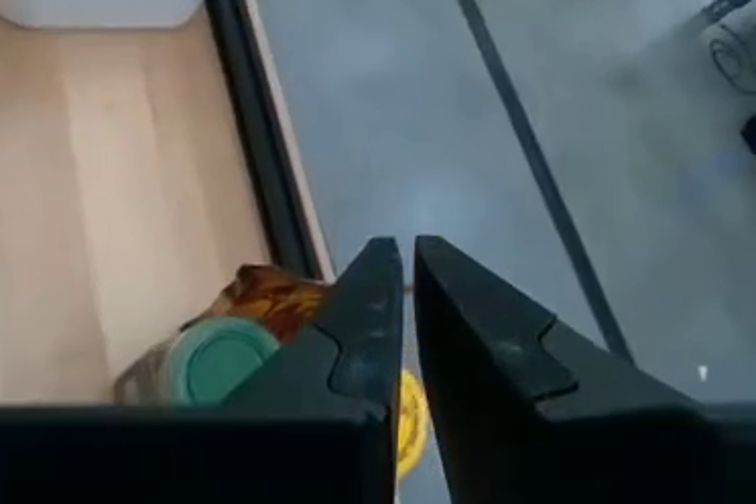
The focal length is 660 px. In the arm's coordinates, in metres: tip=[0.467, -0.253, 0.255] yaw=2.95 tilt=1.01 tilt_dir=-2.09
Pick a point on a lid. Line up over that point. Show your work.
Lid: at (222, 348)
Spot straight below the gripper: (103, 465)
Gap right in the image ≈ 0.017 m
Gap up in the image ≈ 0.028 m
Image right, in the arm's axes = (cos(yaw), sin(yaw)) = (cos(2.95), sin(2.95)) = (-0.982, 0.190)
Image up, in the arm's axes = (-sin(yaw), cos(yaw)) = (-0.190, -0.982)
Move = gap right * image right + gap up * image up = 0.017 * (-0.982, 0.190) + 0.028 * (-0.190, -0.982) = (-0.022, -0.024) m
Goal = tip + move = (0.467, -0.253) + (-0.022, -0.024) = (0.445, -0.277) m
Length of the move = sqrt((-0.022)^2 + (-0.024)^2) = 0.033 m
Lined up to begin with (within 0.02 m)? 0.033 >= 0.02, so no
